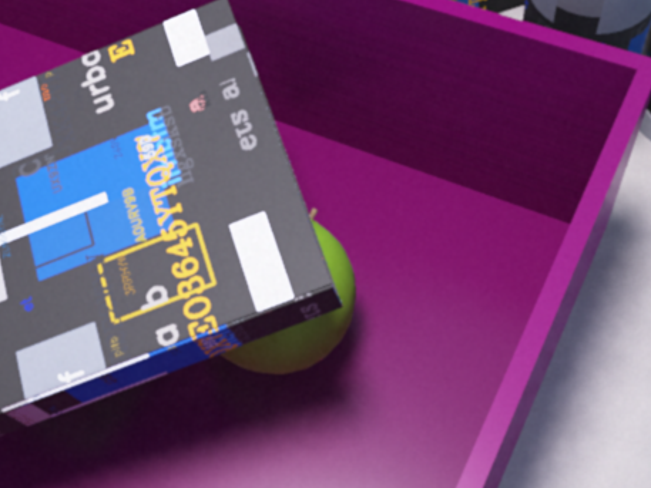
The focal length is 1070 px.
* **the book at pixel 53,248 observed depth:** 39.9 cm.
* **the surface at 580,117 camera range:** 44.0 cm.
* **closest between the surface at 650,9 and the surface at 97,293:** The surface at 97,293.
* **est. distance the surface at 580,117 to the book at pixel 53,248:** 21.6 cm.
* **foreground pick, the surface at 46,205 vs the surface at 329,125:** The surface at 46,205.
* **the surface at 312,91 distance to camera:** 50.9 cm.
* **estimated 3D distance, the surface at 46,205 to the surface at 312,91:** 15.6 cm.
